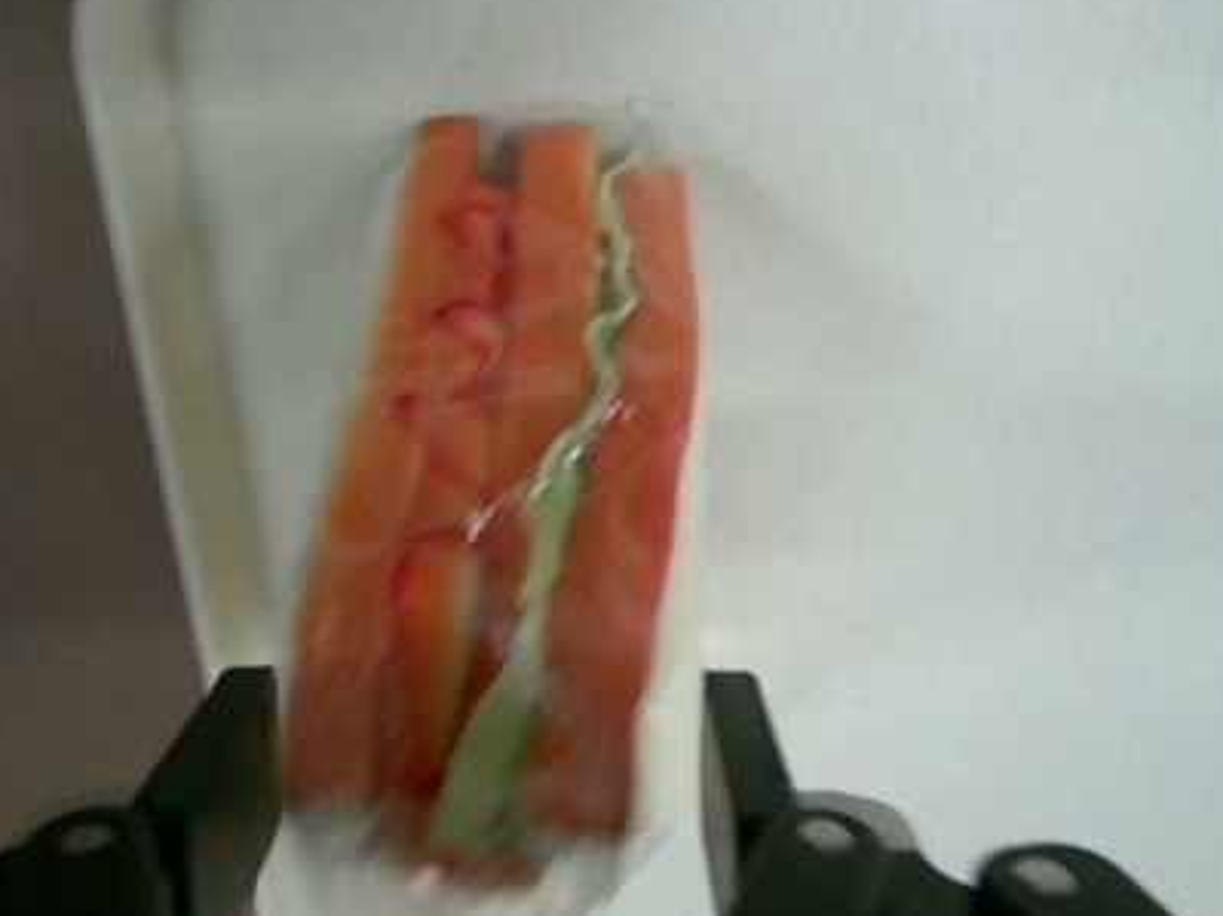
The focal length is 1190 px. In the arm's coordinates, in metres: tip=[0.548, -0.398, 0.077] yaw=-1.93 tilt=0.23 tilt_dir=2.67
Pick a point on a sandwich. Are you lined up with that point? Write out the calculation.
Sandwich: at (501, 510)
Where the gripper would land: (496, 718)
Offset right in the picture ≈ 0.003 m
Offset up in the picture ≈ 0.033 m
Picture right, in the arm's axes = (cos(yaw), sin(yaw)) = (cos(-1.93), sin(-1.93)) = (-0.352, -0.936)
Picture up, in the arm's axes = (-sin(yaw), cos(yaw)) = (0.936, -0.352)
Move = offset right × picture right + offset up × picture up = 0.003 × (-0.352, -0.936) + 0.033 × (0.936, -0.352) = (0.030, -0.014) m
Goal = tip + move = (0.548, -0.398) + (0.030, -0.014) = (0.578, -0.412) m
Length of the move = √(0.030² + (-0.014)²) = 0.033 m
Lined up (within 0.02 m)? 0.033 ≥ 0.02, so no
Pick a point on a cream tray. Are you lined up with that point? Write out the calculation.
Cream tray: at (1129, 356)
Where the gripper would land: (496, 718)
Offset right in the picture ≈ 0.112 m
Offset up in the picture ≈ 0.023 m
Picture right, in the arm's axes = (cos(yaw), sin(yaw)) = (cos(-1.93), sin(-1.93)) = (-0.352, -0.936)
Picture up, in the arm's axes = (-sin(yaw), cos(yaw)) = (0.936, -0.352)
Move = offset right × picture right + offset up × picture up = 0.112 × (-0.352, -0.936) + 0.023 × (0.936, -0.352) = (-0.018, -0.113) m
Goal = tip + move = (0.548, -0.398) + (-0.018, -0.113) = (0.530, -0.511) m
Length of the move = √((-0.018)² + (-0.113)²) = 0.114 m
Lined up (within 0.02 m)? 0.114 ≥ 0.02, so no
